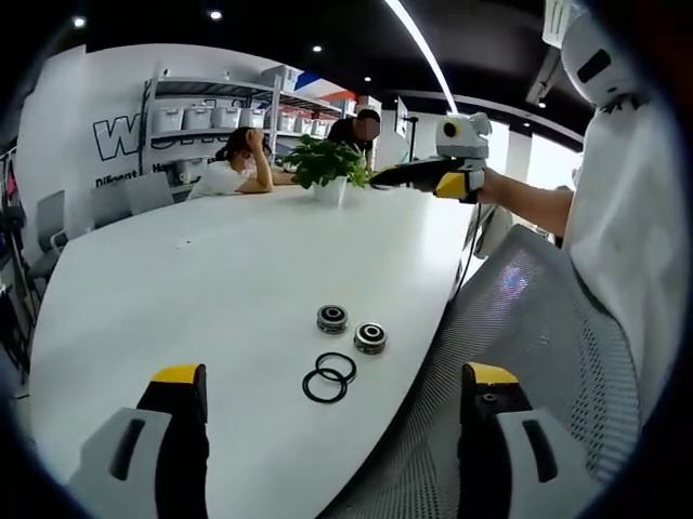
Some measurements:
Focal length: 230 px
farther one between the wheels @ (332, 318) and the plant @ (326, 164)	the plant
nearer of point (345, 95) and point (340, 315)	point (340, 315)
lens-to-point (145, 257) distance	41 centimeters
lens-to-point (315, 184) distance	97 centimeters
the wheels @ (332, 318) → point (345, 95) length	511 centimeters
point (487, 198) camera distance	30 centimeters
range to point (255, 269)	42 centimeters
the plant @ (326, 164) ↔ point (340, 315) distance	75 centimeters
